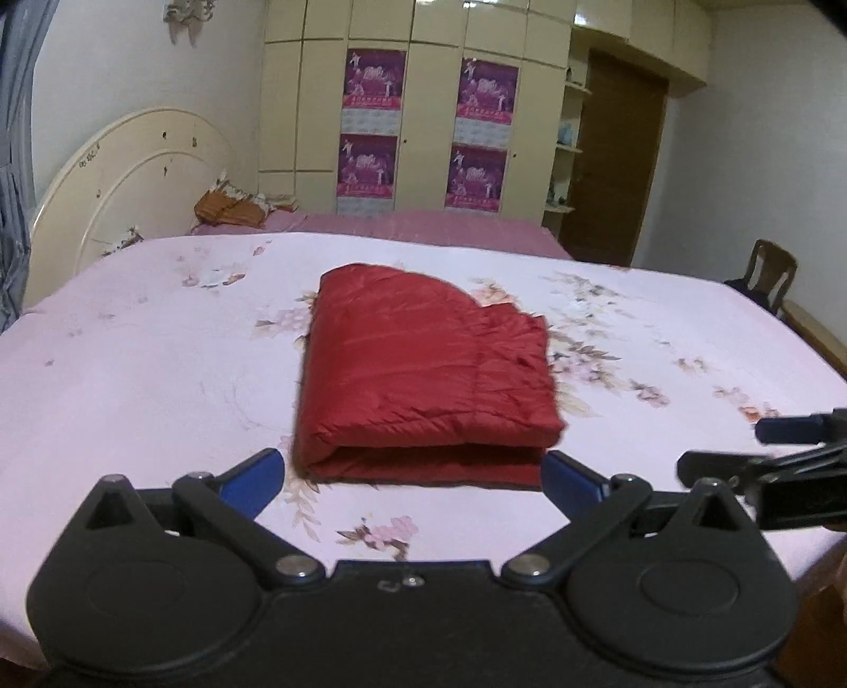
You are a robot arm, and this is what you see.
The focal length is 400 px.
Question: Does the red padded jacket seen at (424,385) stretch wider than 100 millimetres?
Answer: Yep

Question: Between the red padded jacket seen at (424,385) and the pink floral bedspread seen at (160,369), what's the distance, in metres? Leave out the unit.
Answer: 0.316

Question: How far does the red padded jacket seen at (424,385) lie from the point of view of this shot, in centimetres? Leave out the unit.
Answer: 31.9

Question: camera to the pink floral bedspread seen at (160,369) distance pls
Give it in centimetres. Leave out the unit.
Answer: 39.4

